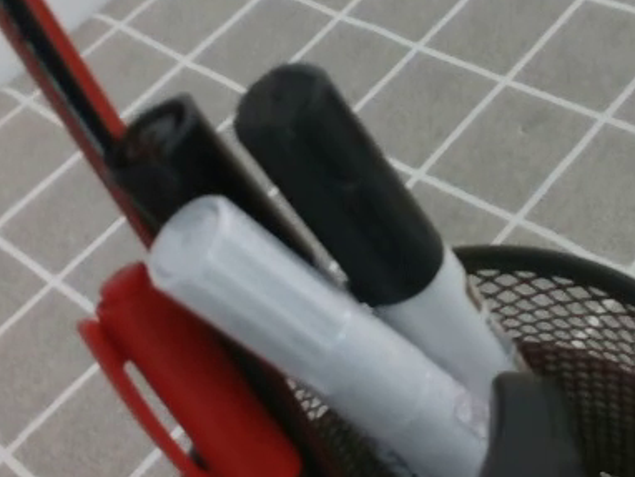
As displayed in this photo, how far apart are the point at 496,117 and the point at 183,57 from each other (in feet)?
0.431

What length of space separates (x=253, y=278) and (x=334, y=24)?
0.264m

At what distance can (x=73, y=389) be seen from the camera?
0.307 meters

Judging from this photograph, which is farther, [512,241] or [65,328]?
[65,328]

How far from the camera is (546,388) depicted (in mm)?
107

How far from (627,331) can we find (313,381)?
0.188 ft

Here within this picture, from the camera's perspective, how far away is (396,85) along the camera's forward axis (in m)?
0.350

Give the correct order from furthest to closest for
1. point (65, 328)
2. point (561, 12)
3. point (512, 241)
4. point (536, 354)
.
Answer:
point (561, 12), point (65, 328), point (512, 241), point (536, 354)

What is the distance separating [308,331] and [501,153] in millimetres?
194

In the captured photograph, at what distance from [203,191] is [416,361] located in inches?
1.69

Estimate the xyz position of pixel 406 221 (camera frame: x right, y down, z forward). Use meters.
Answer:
(0.013, -0.002, 0.143)

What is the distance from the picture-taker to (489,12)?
1.184 ft

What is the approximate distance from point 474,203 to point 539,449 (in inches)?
8.70

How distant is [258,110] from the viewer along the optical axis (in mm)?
133

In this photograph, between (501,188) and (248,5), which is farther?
(248,5)

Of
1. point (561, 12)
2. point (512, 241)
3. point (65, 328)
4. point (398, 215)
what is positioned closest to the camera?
point (398, 215)

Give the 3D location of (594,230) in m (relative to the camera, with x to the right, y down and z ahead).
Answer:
(0.081, -0.002, 0.289)

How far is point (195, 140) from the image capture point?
13.6 cm

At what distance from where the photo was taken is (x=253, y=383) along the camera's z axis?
0.151 meters

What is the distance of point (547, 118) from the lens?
1.054ft

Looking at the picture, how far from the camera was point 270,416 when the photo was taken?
0.153 meters

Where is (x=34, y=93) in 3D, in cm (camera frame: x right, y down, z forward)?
(-11.0, -5.6, 40.3)

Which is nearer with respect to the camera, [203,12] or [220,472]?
[220,472]
